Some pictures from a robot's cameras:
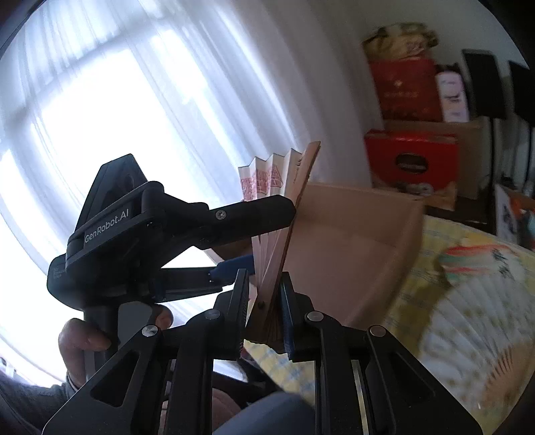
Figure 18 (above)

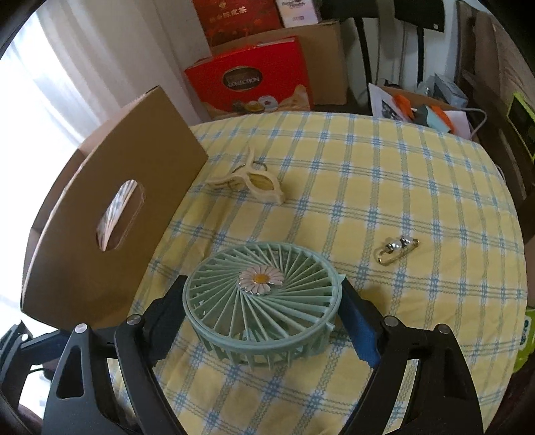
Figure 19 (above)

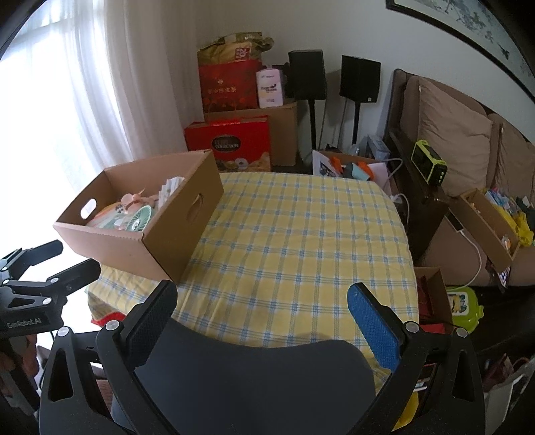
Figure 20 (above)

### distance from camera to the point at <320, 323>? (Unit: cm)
24.1

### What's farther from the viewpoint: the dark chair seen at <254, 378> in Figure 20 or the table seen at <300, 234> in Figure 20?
table

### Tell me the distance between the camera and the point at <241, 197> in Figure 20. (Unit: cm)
44.9

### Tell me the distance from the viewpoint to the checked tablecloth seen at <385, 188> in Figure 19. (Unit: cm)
15.5

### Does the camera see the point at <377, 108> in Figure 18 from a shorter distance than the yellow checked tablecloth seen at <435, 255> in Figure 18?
nope

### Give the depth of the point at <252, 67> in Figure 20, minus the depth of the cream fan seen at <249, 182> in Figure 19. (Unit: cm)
43.8

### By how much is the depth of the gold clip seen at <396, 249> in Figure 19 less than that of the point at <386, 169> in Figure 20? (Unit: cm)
64.0

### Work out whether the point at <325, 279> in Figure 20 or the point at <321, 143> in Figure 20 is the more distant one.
point at <321, 143> in Figure 20

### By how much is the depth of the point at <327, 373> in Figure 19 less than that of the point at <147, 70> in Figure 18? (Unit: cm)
20.8

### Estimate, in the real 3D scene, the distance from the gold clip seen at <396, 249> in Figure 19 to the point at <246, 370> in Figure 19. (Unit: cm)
13.7

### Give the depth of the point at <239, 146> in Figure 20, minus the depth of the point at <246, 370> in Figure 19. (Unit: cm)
63.3

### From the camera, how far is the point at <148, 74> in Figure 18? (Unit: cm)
31.1

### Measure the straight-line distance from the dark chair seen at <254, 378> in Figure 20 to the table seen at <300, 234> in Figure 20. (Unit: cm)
25.0

